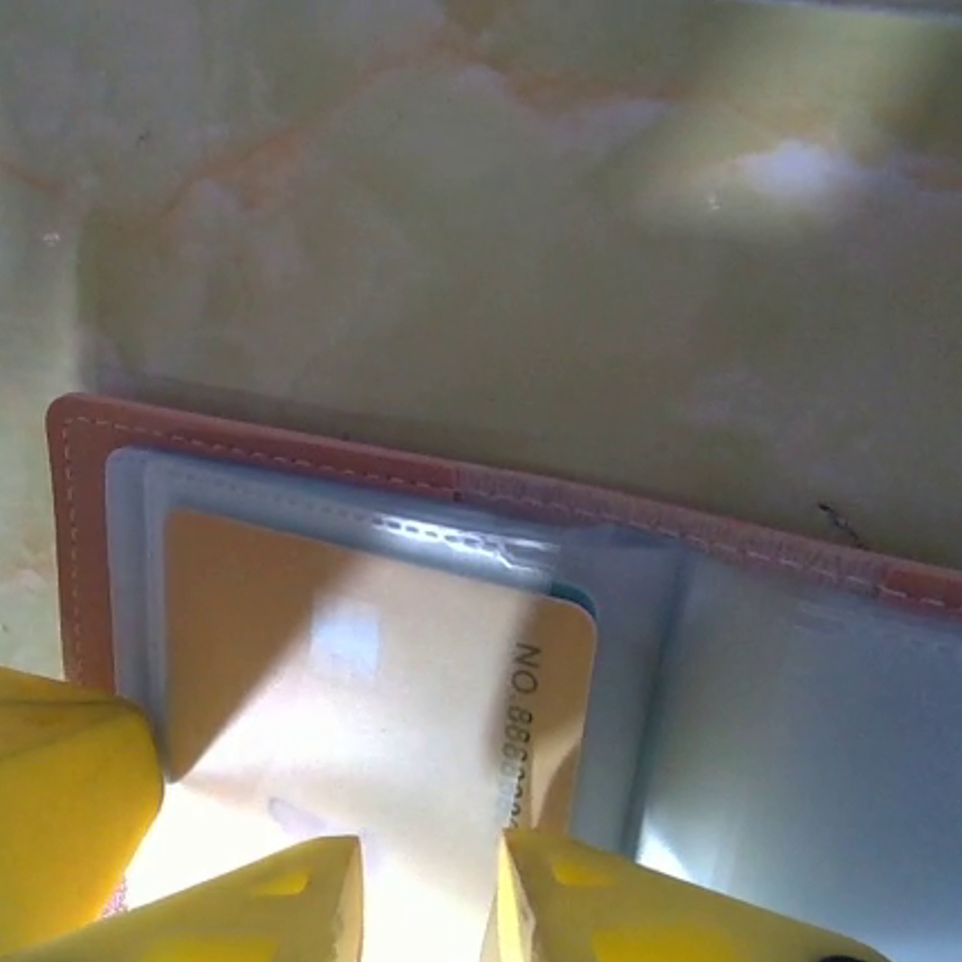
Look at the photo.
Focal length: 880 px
After a pan to centre the wallet at pixel [864, 743] that stops halfway, on which side of centre does the wallet at pixel [864, 743] remain, left or right?
=> right
Suppose something hits the wallet at pixel [864, 743] on the side next to the tan card at pixel [386, 700]. Does the wallet at pixel [864, 743] move right or left in the image?
=> right
